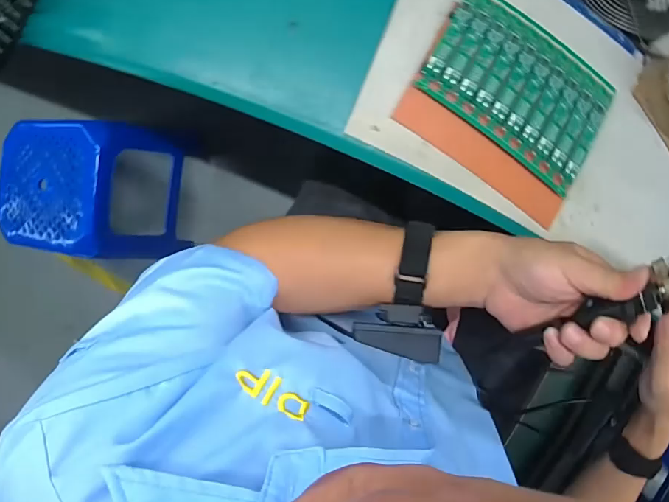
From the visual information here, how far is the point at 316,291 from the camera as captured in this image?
360 mm

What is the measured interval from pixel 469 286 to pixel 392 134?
14.0cm

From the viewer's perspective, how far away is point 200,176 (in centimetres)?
114.7

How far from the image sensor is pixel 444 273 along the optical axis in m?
0.344

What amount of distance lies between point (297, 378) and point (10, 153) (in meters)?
0.799

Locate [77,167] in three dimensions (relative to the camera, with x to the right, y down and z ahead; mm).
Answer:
(-467, -157, 730)

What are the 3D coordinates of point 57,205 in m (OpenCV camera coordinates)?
(-0.516, -0.087, 0.737)

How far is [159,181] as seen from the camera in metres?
1.151

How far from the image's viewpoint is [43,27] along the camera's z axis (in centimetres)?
39.0

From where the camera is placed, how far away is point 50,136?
71.3cm

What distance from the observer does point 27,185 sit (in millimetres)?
723

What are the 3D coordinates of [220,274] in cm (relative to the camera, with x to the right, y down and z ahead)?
(-8.2, 1.7, 32.0)

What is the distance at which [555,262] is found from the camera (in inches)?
11.45

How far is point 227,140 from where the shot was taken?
113.3 cm
